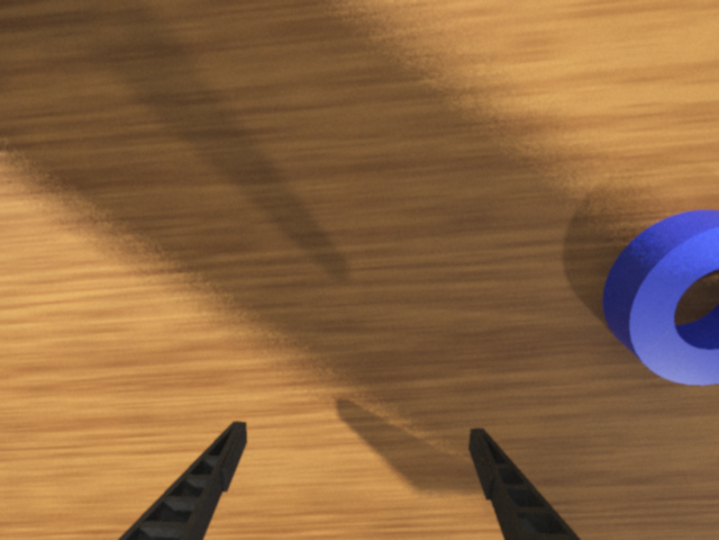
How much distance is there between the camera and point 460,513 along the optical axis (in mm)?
212

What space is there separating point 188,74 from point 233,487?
182 millimetres

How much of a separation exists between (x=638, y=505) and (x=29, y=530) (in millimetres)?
304

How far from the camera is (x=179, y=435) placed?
20.0cm

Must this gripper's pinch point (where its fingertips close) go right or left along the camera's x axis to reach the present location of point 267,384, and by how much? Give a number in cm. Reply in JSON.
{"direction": "left", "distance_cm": 3.9}

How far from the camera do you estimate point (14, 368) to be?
0.19 metres

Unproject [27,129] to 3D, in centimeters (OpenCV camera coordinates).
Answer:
(-11.8, -5.0, 15.4)

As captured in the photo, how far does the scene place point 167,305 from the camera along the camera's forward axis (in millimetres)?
177

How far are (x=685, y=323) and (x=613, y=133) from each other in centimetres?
8.5

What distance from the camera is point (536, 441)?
196mm

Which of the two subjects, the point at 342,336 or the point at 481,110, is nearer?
the point at 481,110

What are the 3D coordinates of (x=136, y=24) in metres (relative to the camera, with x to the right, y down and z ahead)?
(-0.073, -0.080, 0.142)

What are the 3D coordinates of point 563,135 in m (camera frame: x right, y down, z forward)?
(0.071, -0.047, 0.151)

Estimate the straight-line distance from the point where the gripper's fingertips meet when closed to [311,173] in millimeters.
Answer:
92

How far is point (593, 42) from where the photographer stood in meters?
0.14

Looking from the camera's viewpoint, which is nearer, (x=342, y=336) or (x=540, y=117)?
(x=540, y=117)

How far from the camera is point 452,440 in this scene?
19.7 centimetres

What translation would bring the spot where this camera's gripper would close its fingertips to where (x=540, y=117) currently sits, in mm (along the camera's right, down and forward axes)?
(63, -106, 6)

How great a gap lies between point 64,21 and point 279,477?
0.656ft

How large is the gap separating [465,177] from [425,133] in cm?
2.1

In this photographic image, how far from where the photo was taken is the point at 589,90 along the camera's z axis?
14.6 centimetres

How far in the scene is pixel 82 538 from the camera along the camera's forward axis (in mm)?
224

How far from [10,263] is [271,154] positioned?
115 millimetres
